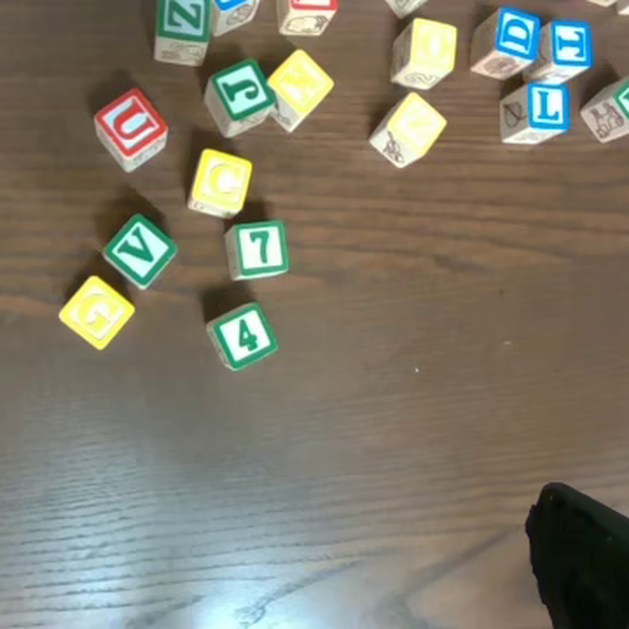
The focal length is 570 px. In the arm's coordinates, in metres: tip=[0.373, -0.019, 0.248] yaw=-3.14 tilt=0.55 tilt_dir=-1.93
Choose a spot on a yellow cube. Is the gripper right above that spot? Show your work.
Yellow cube: pixel (98, 311)
Spot straight below the gripper: (159, 392)
Gap right in the picture ≈ -0.036 m
Gap up in the picture ≈ 0.046 m
Picture right, in the arm's axes = (cos(yaw), sin(yaw)) = (cos(-3.14), sin(-3.14)) = (-1.000, -0.002)
Picture up, in the arm's axes = (-sin(yaw), cos(yaw)) = (0.002, -1.000)
Move = gap right × picture right + gap up × picture up = -0.036 × (-1.000, -0.002) + 0.046 × (0.002, -1.000) = (0.036, -0.046) m
Goal = tip + move = (0.373, -0.019) + (0.036, -0.046) = (0.409, -0.065) m
Length of the move = √(0.036² + (-0.046)²) = 0.058 m
Lined up (within 0.02 m)? 0.058 ≥ 0.02, so no
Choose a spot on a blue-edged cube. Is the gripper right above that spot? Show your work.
Blue-edged cube: pixel (505, 35)
Spot straight below the gripper: (159, 392)
Gap right in the picture ≈ 0.213 m
Gap up in the picture ≈ 0.231 m
Picture right, in the arm's axes = (cos(yaw), sin(yaw)) = (cos(-3.14), sin(-3.14)) = (-1.000, -0.002)
Picture up, in the arm's axes = (-sin(yaw), cos(yaw)) = (0.002, -1.000)
Move = gap right × picture right + gap up × picture up = 0.213 × (-1.000, -0.002) + 0.231 × (0.002, -1.000) = (-0.213, -0.231) m
Goal = tip + move = (0.373, -0.019) + (-0.213, -0.231) = (0.160, -0.250) m
Length of the move = √((-0.213)² + (-0.231)²) = 0.314 m
Lined up (within 0.02 m)? 0.314 ≥ 0.02, so no
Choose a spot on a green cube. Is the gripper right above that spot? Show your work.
Green cube: pixel (140, 250)
Spot straight below the gripper: (159, 392)
Gap right in the picture ≈ -0.014 m
Gap up in the picture ≈ 0.081 m
Picture right, in the arm's axes = (cos(yaw), sin(yaw)) = (cos(-3.14), sin(-3.14)) = (-1.000, -0.002)
Picture up, in the arm's axes = (-sin(yaw), cos(yaw)) = (0.002, -1.000)
Move = gap right × picture right + gap up × picture up = -0.014 × (-1.000, -0.002) + 0.081 × (0.002, -1.000) = (0.014, -0.081) m
Goal = tip + move = (0.373, -0.019) + (0.014, -0.081) = (0.387, -0.100) m
Length of the move = √(0.014² + (-0.081)²) = 0.082 m
Lined up (within 0.02 m)? 0.082 ≥ 0.02, so no
